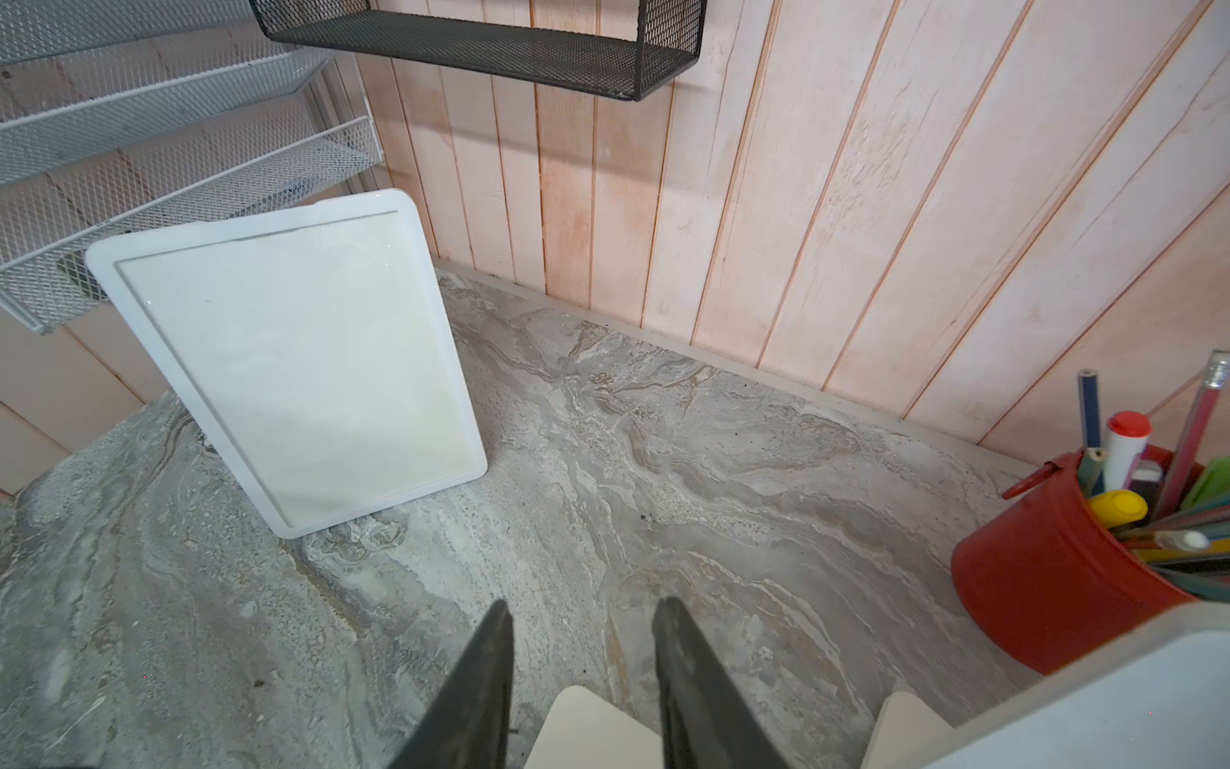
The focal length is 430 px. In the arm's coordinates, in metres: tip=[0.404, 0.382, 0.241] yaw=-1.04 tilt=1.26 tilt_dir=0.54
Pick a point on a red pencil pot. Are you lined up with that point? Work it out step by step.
Red pencil pot: at (1052, 588)
Going straight down, the gripper lands at: (604, 767)
Offset right in the image ≈ 0.270 m
Offset up in the image ≈ 0.073 m
Image right, in the arm's axes = (cos(yaw), sin(yaw)) = (cos(-1.04), sin(-1.04)) = (0.506, -0.862)
Image up, in the arm's axes = (-sin(yaw), cos(yaw)) = (0.862, 0.506)
Move = offset right * image right + offset up * image up = 0.270 * (0.506, -0.862) + 0.073 * (0.862, 0.506) = (0.200, -0.196) m
New position = tip + move = (0.404, 0.382) + (0.200, -0.196) = (0.604, 0.186) m
Distance to move = sqrt(0.200^2 + (-0.196)^2) = 0.280 m
Lined up (within 0.02 m)? 0.280 >= 0.02, so no
